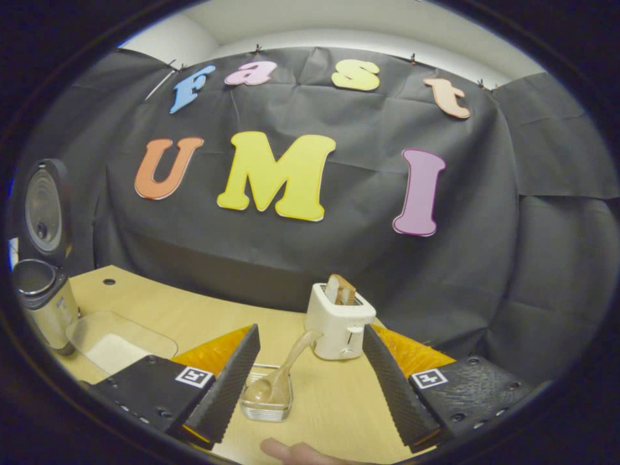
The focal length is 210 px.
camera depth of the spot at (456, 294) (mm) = 571
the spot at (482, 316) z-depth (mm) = 526
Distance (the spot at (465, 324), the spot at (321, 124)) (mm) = 941
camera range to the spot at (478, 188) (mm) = 549
